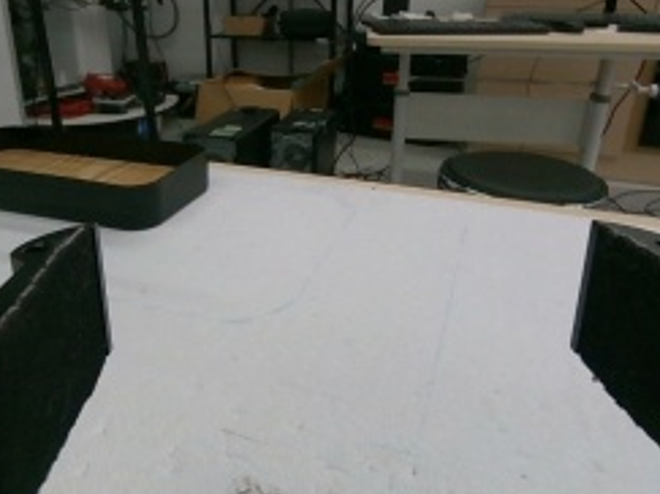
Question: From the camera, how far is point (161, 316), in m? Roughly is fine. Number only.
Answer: 0.27

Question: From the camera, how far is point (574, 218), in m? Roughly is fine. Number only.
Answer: 0.40

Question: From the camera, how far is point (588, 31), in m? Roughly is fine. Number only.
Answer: 1.57

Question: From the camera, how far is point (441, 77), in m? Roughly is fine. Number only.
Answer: 2.68

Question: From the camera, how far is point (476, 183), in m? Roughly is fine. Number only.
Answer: 1.13

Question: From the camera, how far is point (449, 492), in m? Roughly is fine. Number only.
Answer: 0.19

